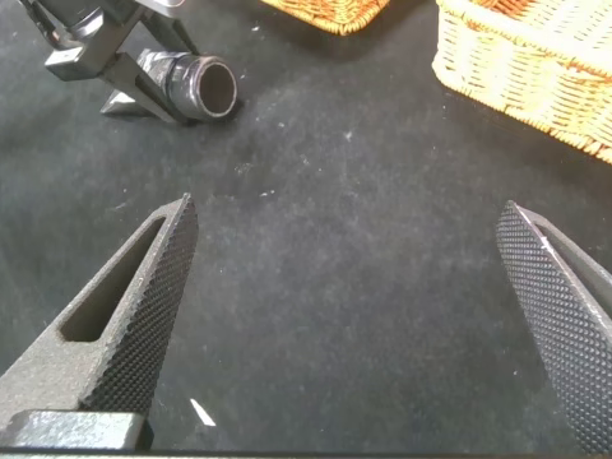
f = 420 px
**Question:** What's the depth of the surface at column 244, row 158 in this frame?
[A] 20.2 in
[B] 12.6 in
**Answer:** B

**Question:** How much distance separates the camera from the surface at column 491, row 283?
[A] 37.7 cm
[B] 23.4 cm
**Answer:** B

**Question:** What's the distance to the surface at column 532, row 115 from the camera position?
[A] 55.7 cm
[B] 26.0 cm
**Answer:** B

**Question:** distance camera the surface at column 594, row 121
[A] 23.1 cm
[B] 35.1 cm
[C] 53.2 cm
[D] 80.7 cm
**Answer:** A

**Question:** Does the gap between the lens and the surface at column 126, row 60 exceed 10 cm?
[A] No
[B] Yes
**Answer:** B

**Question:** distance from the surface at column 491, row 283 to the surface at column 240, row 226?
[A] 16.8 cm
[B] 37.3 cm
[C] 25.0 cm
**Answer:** A

